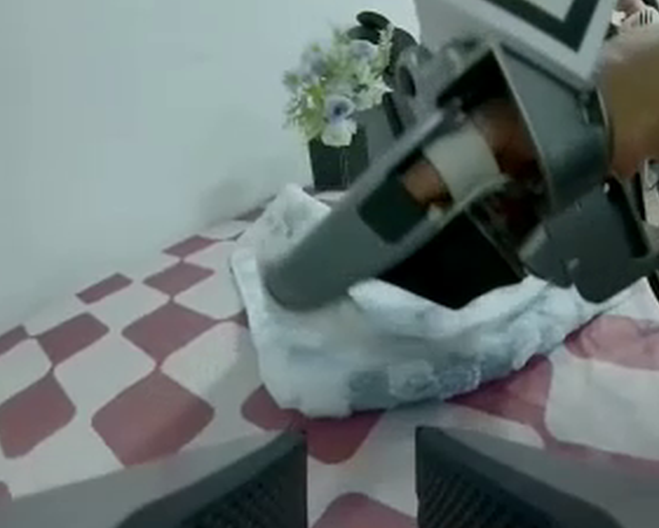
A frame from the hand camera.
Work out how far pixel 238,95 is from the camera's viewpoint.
Roughly 64 cm from the viewpoint.
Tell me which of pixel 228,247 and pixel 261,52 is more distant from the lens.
I'd go with pixel 261,52.
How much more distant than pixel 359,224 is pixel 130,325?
Around 20 cm, I think.
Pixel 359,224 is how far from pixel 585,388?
About 18 cm apart.
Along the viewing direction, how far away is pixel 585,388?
18 cm or so.
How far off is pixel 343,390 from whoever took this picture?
It's about 20 cm away.
